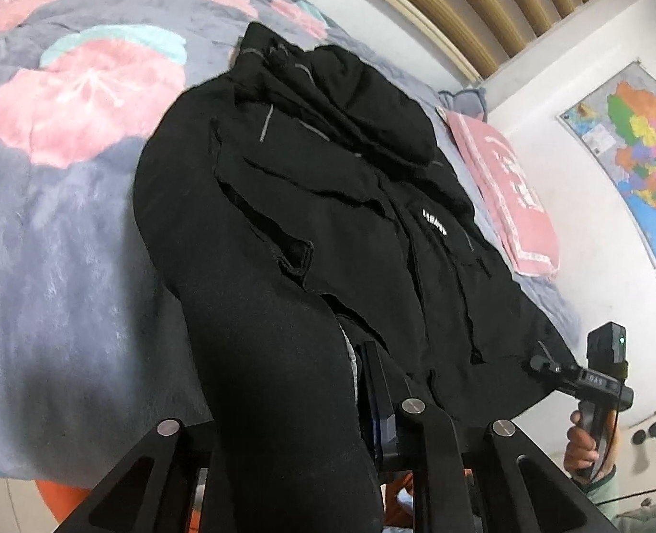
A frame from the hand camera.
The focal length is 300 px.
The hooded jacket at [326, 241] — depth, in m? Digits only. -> 0.189
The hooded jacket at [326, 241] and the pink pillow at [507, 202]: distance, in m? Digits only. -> 0.787
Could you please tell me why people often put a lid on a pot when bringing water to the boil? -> A lid traps heat and steam, so the water boils sooner and less energy is used.
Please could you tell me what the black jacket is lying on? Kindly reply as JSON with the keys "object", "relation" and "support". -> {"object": "black jacket", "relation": "on", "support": "bed"}
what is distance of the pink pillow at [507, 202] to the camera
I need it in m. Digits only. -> 0.743
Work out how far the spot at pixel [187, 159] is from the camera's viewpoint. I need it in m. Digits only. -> 0.140
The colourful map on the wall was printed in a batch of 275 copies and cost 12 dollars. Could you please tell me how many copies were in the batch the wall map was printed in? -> The wall map was printed in a batch of 275 copies.
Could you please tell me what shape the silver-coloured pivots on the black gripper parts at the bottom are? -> Round, like flat discs
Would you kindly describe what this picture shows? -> A black jacket is spread out on a bed with a grey and pink floral cover, with black gripper parts in the foreground, a hand holding another device at the right, and a colourful map on the wall.
